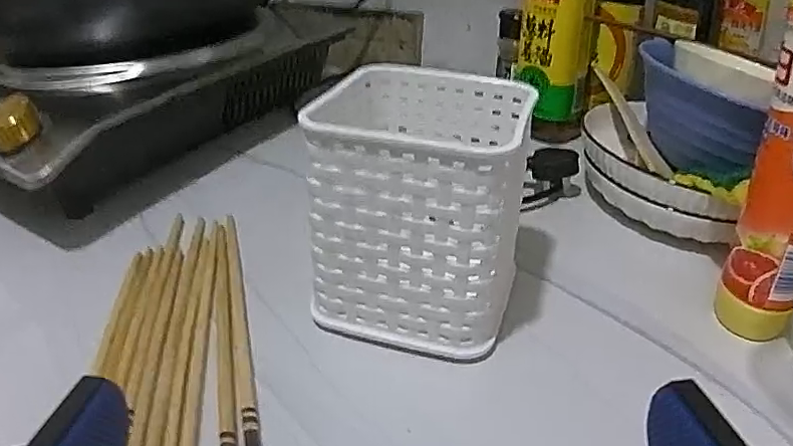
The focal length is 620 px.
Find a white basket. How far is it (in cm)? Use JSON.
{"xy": [416, 220], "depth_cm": 27.3}
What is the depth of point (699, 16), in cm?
48.7
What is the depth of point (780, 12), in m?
0.506
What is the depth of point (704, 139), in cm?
37.4
